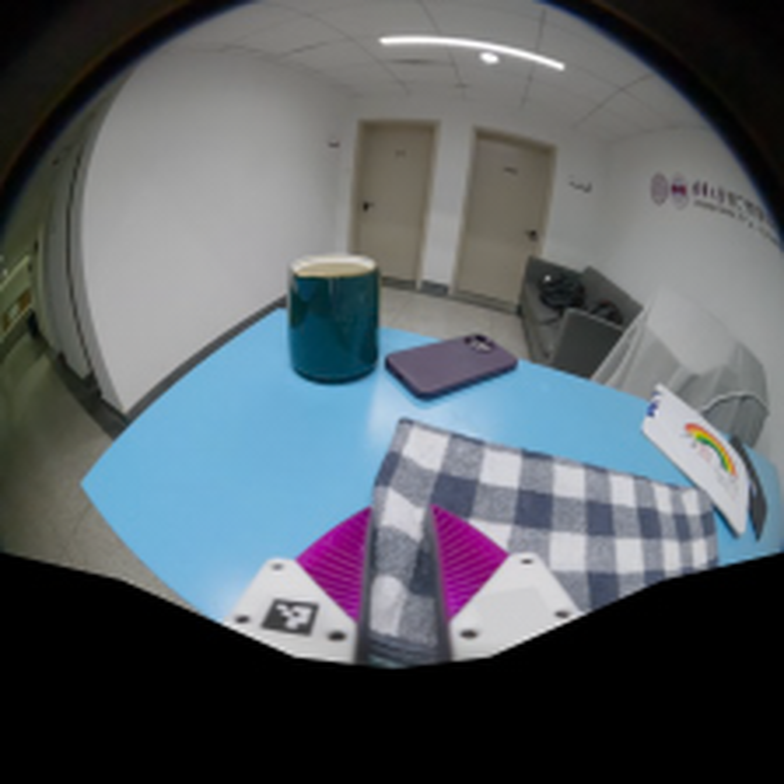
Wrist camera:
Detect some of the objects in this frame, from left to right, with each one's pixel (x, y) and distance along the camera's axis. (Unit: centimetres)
teal ceramic mug: [330, 299]; 27.2 cm
beige door: [390, 204]; 316.6 cm
purple smartphone: [449, 365]; 35.2 cm
beige door: [509, 183]; 266.4 cm
black bag: [561, 292]; 223.1 cm
gray sofa: [575, 341]; 146.6 cm

